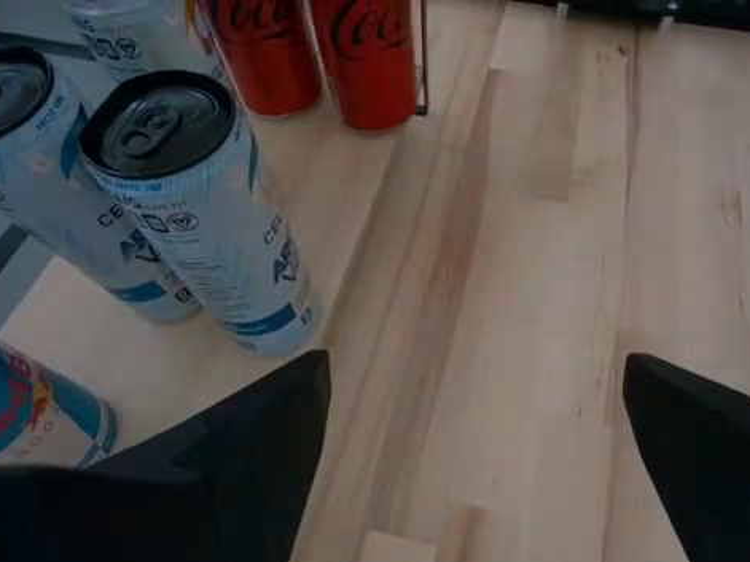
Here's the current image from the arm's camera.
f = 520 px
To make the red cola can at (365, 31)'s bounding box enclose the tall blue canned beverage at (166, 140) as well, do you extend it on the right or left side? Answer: left
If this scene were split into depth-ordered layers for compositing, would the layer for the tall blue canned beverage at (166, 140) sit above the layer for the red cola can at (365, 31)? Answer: yes
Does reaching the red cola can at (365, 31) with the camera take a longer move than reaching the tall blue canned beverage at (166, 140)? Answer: yes
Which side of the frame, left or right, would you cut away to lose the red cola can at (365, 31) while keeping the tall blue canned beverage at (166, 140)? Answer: right
